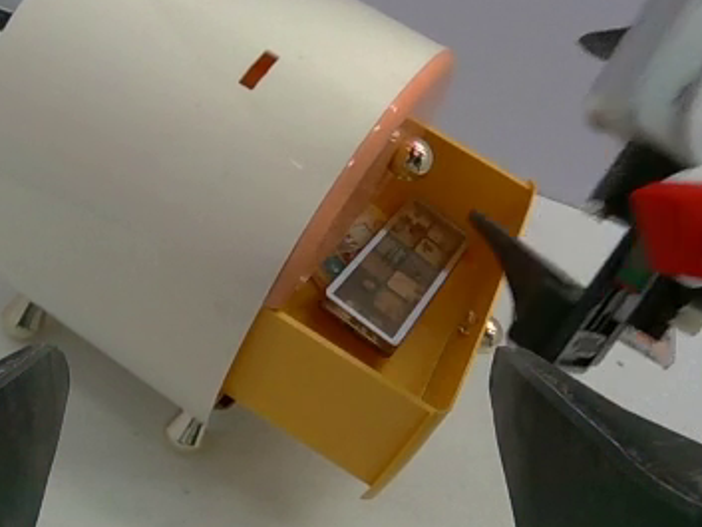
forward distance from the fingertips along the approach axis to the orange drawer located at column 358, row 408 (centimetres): 9.6
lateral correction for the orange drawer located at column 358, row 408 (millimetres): right 30
